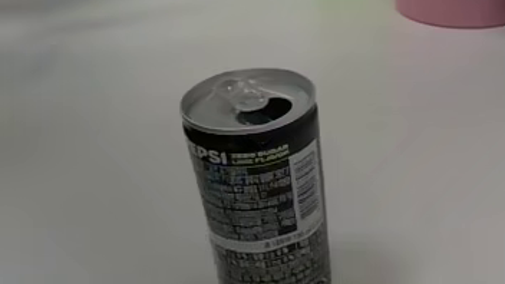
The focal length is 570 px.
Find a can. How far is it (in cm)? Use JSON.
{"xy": [256, 157], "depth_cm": 20.2}
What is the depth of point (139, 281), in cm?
27.9
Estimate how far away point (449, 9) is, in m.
0.549
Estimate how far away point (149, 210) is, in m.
0.328
